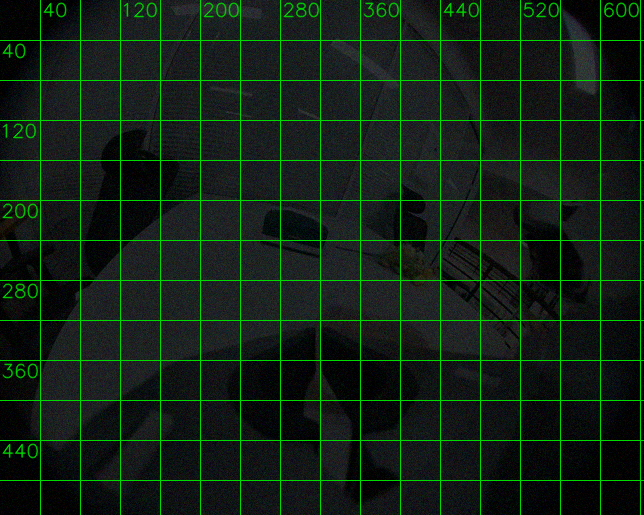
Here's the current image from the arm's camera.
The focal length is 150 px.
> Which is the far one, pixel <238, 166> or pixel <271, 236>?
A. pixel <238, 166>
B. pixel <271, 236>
A
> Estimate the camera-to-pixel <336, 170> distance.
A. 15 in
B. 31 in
B
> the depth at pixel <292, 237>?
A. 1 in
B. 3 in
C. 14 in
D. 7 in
C
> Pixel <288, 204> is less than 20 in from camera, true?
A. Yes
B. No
B
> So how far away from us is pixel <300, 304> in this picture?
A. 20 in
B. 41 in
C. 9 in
C
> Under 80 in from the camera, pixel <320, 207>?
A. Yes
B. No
A
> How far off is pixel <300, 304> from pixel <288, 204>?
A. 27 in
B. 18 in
A
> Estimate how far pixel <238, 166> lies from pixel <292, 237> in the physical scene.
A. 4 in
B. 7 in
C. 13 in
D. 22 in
D
